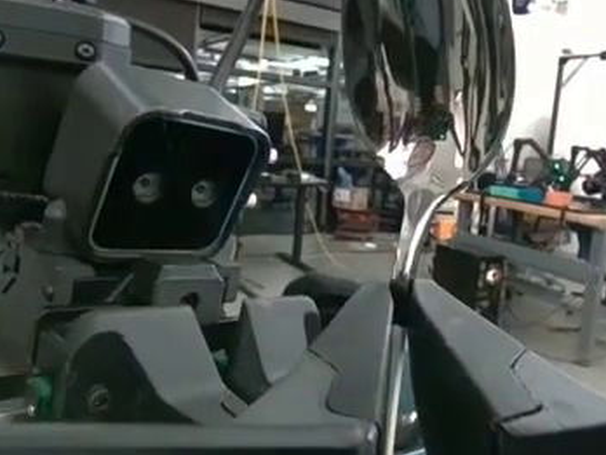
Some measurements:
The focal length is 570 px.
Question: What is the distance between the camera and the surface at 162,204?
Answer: about 0.17 m

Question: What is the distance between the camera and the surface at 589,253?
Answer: about 3.17 m

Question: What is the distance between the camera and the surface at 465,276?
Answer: about 3.59 m

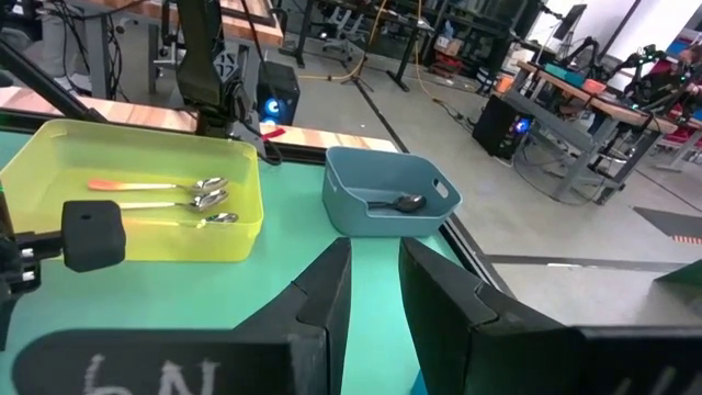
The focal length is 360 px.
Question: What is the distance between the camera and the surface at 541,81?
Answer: about 3.51 m

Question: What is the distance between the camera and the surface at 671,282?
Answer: about 2.35 m

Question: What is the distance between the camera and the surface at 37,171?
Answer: about 0.42 m

